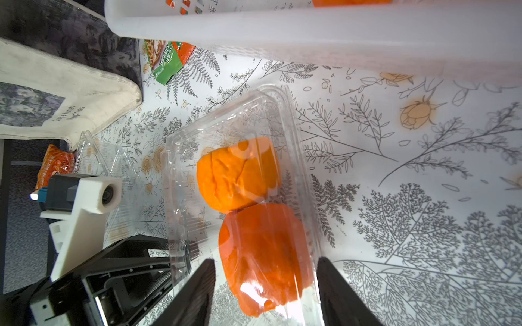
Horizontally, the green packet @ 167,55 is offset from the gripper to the left.
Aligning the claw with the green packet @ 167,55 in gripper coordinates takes 148 mm to the left and 103 mm up.
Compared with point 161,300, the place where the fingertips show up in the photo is higher.
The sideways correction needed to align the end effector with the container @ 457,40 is 54 mm to the right.
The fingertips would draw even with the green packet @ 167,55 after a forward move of 254 mm.
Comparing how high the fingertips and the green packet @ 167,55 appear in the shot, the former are lower.
